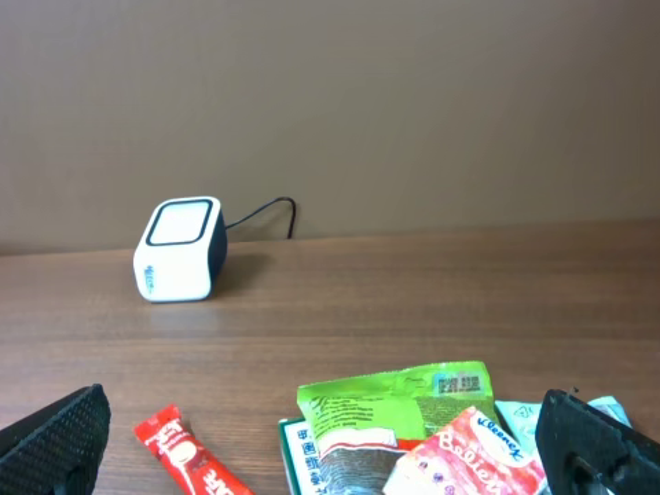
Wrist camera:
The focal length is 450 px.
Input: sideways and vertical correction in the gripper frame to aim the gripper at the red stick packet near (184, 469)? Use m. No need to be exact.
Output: 0.09 meters left, then 0.18 meters down
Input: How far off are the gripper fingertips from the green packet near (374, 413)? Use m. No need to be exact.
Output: 0.20 meters
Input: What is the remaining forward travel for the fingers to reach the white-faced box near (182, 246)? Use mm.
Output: 386 millimeters
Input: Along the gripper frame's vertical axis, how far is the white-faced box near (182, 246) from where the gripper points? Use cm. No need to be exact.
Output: 14 centimeters down
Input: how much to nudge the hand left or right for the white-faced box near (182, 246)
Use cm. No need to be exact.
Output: 16 centimeters left
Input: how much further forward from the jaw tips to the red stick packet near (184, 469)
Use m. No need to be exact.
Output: 0.13 meters
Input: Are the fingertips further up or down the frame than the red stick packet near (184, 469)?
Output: up
